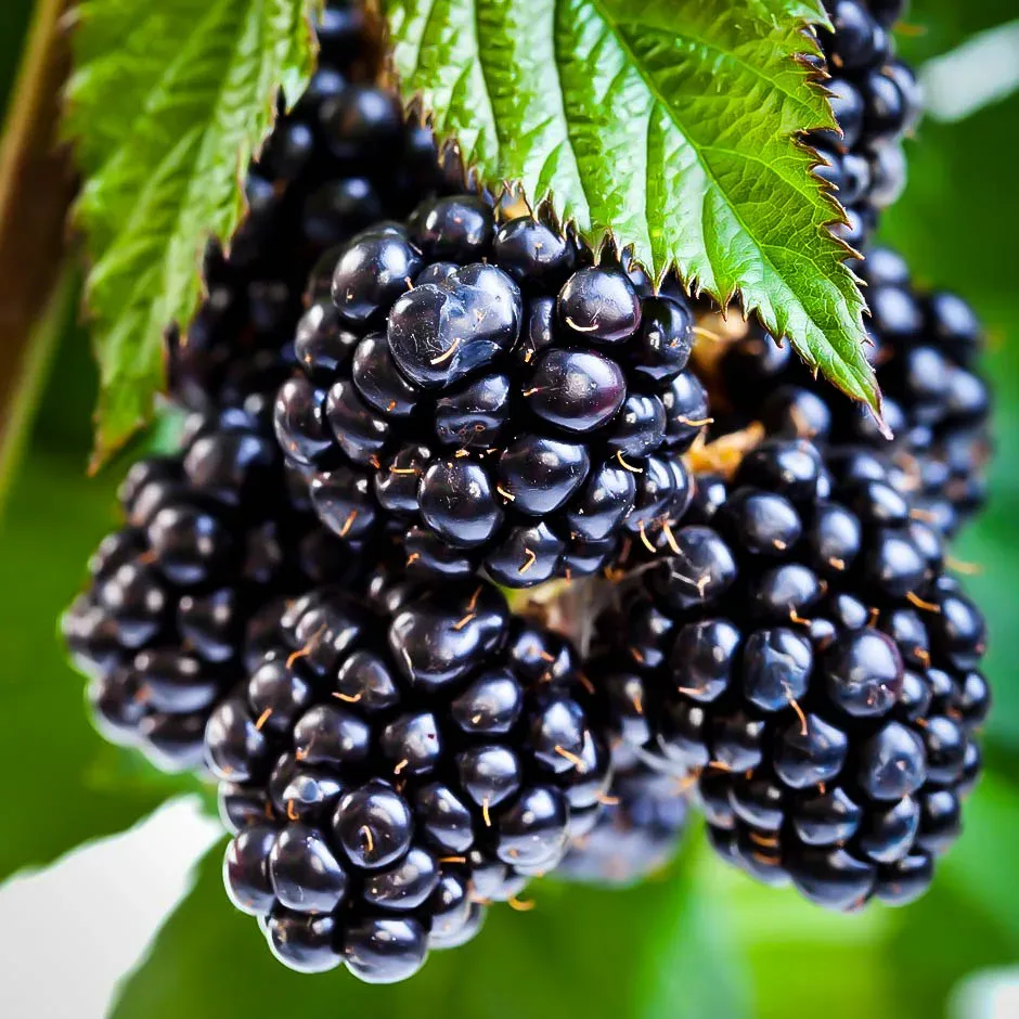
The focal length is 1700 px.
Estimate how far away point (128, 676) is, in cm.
11.0
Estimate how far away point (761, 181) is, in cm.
9.0
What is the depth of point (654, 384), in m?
0.090
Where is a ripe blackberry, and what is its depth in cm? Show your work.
Pixel: (807, 680)
Edge pixels: (745, 459), (875, 894)
Size in pixels = √((875 − 745)² + (894 − 459)²) = 454 px
Actual size ≈ 2.6 cm
Depth = focal length × actual size / size in pixels = 1700 × 2.6 / 454 = 9.7 cm
